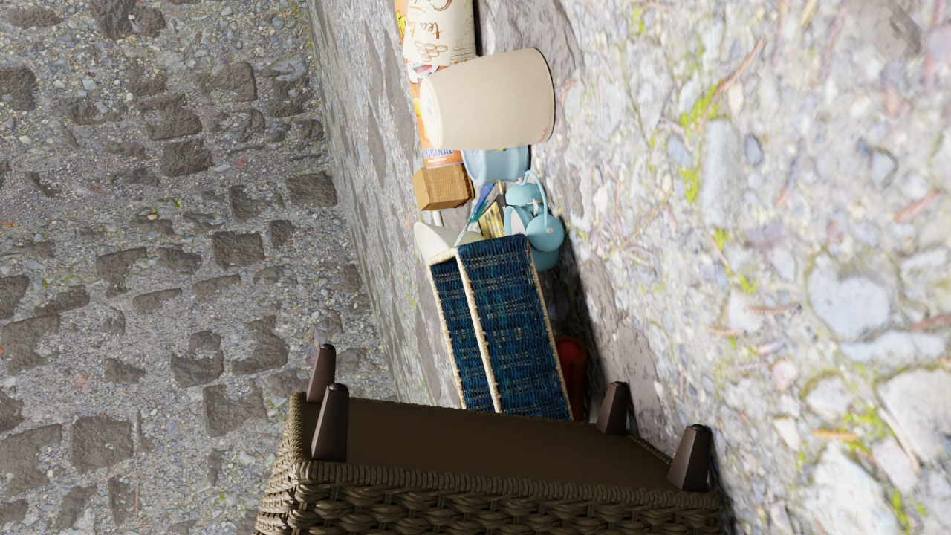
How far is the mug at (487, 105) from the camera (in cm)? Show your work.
Endpoints: (419, 98), (555, 98)
Physical size: about 12.4 cm
Size in pixels = 555 - 419 = 136 px
Focal length: about 680 px
Depth = focal length * physical size / size in pixels = 680 * 12.4 / 136 = 62.0 cm
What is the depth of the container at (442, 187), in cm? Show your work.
Endpoints: (413, 187), (472, 187)
Physical size: about 8.3 cm
Size in pixels = 472 - 413 = 59 px
Depth = focal length * physical size / size in pixels = 680 * 8.3 / 59 = 95.7 cm
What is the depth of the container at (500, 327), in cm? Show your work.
Endpoints: (475, 241), (518, 415)
Physical size: about 17.5 cm
Size in pixels = sqrt((518 - 475)^2 + (415 - 241)^2) = 179 px
Depth = focal length * physical size / size in pixels = 680 * 17.5 / 179 = 66.5 cm
